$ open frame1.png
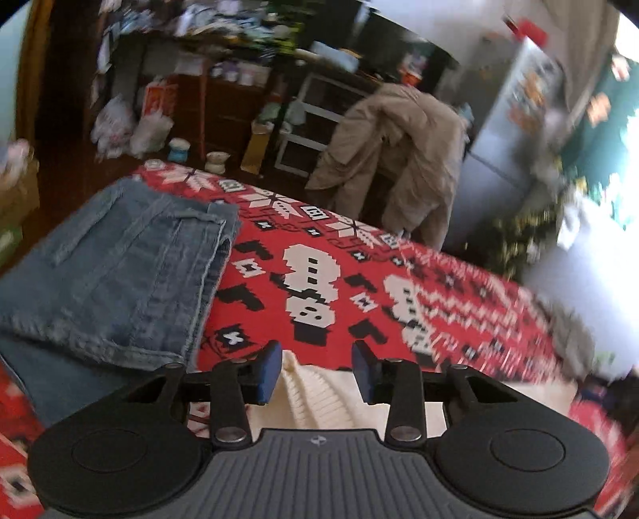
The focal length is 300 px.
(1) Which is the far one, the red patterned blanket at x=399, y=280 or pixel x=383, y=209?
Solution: Pixel x=383, y=209
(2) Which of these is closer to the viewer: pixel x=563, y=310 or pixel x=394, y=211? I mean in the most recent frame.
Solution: Pixel x=563, y=310
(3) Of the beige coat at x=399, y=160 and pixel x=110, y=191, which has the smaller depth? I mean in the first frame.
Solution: Pixel x=110, y=191
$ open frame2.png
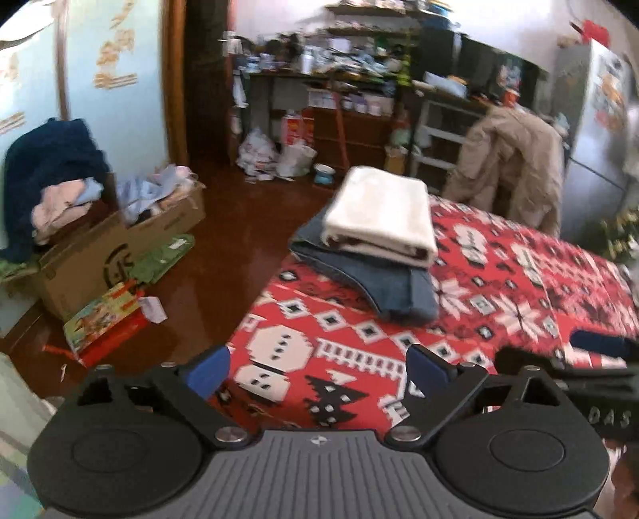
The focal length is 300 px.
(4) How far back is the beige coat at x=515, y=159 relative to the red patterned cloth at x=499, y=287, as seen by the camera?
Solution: 0.590m
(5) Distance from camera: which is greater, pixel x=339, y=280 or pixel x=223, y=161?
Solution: Pixel x=223, y=161
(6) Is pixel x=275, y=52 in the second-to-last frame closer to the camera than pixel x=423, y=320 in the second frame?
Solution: No
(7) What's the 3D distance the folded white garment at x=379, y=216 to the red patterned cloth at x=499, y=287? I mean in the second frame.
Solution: 0.221m
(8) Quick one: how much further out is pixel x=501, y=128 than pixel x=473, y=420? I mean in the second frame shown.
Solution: 0.868m
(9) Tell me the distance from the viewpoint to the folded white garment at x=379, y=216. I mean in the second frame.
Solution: 0.377m
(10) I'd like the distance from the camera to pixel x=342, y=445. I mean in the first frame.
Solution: 0.057m
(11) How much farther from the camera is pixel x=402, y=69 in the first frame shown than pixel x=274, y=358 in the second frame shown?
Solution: 1.143m
